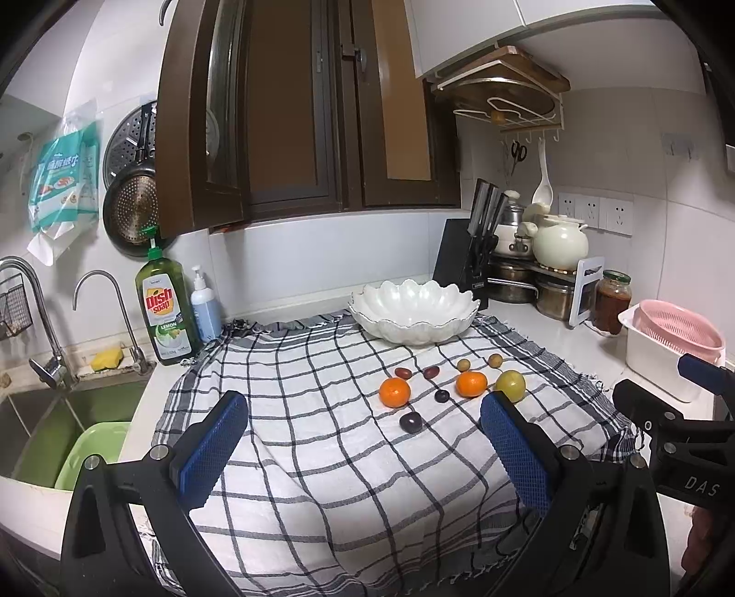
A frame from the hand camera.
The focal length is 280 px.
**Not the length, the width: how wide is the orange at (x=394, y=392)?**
About 44 mm.

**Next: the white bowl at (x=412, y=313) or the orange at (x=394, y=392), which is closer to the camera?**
The orange.

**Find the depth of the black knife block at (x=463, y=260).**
About 648 mm.

